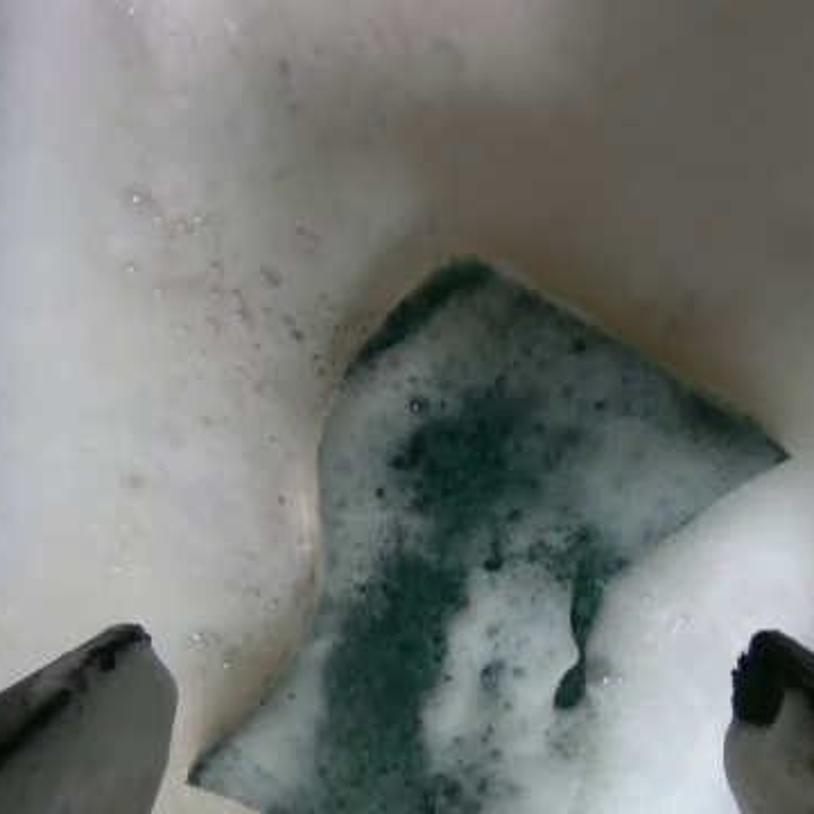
1. Robot, is the sponge at pixel (487, 543) under 35 mm from your finger tips?
No
